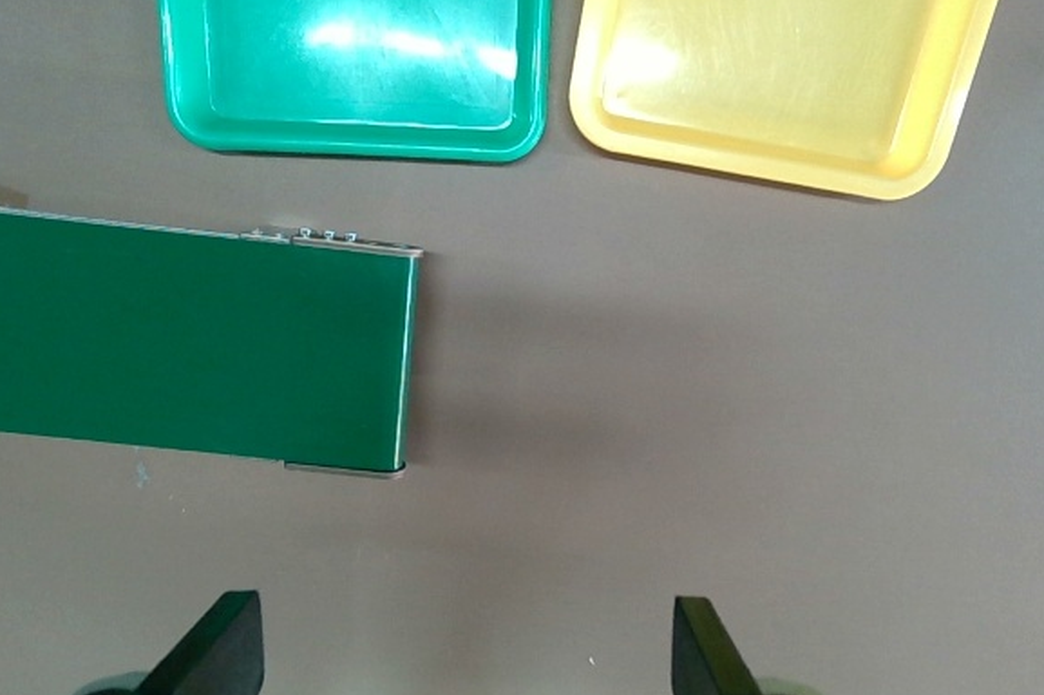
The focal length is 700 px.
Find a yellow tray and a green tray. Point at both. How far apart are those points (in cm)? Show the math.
Yellow tray: pixel (798, 53), depth ≈ 48.1 cm
Green tray: pixel (321, 38), depth ≈ 47.4 cm
Offset in the image plane ≈ 32.9 cm
Depth offset = 48.1 − 47.4 = 0.7 cm
Straight-line distance = √(offset in the image plane² + depth offset²) = √(32.9² + 0.7²) = 32.9 cm
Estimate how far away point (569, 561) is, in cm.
58.7
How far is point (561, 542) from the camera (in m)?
0.581
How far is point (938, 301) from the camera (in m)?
0.532
